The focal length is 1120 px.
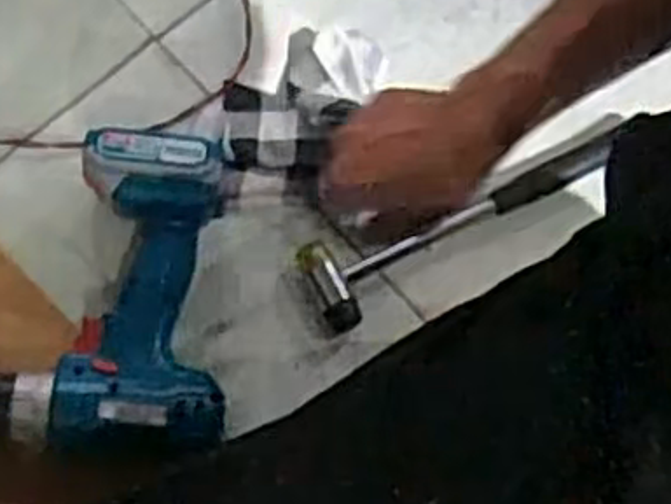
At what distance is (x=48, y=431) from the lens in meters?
0.699

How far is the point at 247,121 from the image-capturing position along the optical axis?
807mm

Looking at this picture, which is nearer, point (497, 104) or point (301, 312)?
point (497, 104)

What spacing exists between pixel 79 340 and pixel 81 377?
4.9 cm

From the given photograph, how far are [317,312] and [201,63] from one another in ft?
0.672

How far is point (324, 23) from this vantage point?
82.6 cm

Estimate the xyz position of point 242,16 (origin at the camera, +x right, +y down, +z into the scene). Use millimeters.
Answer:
(-70, -176, 829)

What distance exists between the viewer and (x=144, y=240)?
0.726 m

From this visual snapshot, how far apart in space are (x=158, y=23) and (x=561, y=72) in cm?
36.6

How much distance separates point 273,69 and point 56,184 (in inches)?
7.10

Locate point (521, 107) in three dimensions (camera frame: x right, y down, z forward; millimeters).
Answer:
(94, -74, 582)

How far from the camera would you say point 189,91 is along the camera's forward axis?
81.4 cm

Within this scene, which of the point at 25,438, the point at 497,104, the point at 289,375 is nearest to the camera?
the point at 497,104

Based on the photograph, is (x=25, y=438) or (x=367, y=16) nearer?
(x=25, y=438)

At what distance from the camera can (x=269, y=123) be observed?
812 millimetres

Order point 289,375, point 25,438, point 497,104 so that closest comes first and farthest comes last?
1. point 497,104
2. point 25,438
3. point 289,375

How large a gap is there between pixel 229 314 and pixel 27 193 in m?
0.169

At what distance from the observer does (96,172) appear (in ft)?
2.406

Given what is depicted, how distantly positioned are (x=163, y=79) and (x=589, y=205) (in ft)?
1.039

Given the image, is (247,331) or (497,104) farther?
(247,331)

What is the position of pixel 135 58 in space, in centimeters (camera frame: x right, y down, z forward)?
(-14.9, -14.4, 81.7)

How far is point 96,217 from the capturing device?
0.778 m

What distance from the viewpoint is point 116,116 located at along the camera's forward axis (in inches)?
31.53
